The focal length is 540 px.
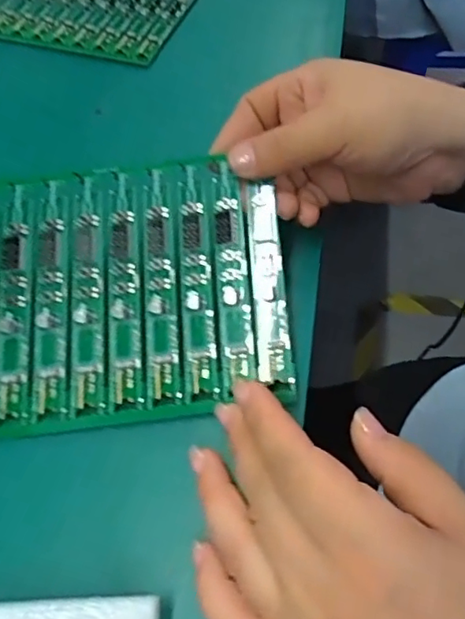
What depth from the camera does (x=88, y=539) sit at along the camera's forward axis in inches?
9.89

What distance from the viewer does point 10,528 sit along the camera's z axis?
0.252 metres

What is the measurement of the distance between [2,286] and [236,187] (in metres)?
0.116

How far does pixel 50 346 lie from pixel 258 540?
12.7cm

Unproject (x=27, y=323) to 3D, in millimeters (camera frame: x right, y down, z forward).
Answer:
(-90, 2, 275)

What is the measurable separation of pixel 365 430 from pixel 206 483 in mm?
65

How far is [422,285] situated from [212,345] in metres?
0.892

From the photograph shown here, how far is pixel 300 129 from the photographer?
0.774 ft

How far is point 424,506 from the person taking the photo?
0.194m

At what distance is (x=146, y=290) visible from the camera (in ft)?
0.871

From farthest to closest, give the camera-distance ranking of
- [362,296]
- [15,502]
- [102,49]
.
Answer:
[362,296]
[102,49]
[15,502]

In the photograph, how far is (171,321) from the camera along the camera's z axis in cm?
26.1

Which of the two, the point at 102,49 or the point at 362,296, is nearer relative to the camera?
the point at 102,49

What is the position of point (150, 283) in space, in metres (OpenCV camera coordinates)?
(-0.036, -0.015, 0.266)

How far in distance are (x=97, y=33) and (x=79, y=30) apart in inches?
0.56

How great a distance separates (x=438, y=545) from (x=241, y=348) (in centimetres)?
11.4

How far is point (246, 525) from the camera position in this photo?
0.706ft

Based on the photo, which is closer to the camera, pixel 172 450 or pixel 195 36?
pixel 172 450

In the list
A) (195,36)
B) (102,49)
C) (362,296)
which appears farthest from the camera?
(362,296)

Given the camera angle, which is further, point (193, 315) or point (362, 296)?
point (362, 296)

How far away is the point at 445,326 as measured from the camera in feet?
3.393

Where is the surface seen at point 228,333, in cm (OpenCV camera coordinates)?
(0.1, 0.8, 25.6)

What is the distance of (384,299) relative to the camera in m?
1.084
